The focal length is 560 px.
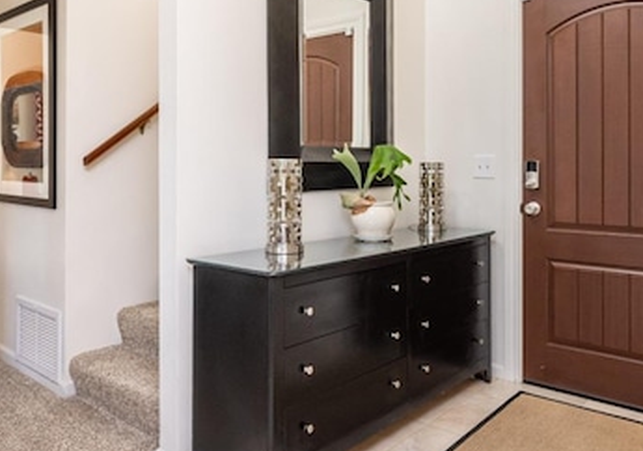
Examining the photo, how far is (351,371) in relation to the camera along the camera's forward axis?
2.12 m

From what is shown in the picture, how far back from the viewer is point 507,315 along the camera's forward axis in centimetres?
293

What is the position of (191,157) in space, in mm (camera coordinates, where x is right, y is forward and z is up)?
(-468, 2110, 255)

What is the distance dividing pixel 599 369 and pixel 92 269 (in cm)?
258

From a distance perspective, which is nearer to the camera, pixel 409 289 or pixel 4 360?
pixel 409 289

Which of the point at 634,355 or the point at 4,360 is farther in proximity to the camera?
the point at 4,360

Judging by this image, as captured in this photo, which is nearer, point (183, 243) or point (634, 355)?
point (183, 243)

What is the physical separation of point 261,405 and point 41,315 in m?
1.84

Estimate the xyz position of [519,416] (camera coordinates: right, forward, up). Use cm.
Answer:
(89, 252, -85)

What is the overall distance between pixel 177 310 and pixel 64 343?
3.94 feet

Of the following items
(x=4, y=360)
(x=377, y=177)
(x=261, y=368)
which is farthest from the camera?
(x=4, y=360)

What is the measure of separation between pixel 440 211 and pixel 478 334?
0.64 metres

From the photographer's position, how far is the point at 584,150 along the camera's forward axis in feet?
8.46

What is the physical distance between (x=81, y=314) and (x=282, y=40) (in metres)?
1.75

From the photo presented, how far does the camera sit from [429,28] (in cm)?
314

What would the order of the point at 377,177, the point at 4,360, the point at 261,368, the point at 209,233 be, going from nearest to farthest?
the point at 261,368, the point at 209,233, the point at 377,177, the point at 4,360

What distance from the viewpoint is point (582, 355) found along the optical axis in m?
2.68

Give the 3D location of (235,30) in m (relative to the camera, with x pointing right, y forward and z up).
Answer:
(-0.33, 2.23, 0.77)

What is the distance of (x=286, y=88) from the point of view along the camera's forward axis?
7.81 feet

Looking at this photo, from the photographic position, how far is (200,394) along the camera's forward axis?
211 centimetres

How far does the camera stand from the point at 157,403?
8.14 ft

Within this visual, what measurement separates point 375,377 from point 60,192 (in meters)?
1.88

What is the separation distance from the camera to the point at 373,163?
259 centimetres
